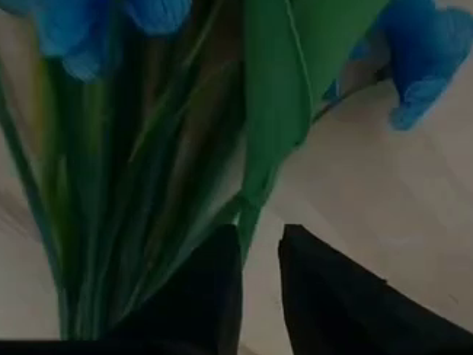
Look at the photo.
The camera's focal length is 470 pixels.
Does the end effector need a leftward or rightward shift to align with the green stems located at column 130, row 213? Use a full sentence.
To bring the tool in line with the green stems located at column 130, row 213, nudge it left.
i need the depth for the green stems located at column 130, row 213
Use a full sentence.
The camera depth at the green stems located at column 130, row 213 is 126 millimetres.
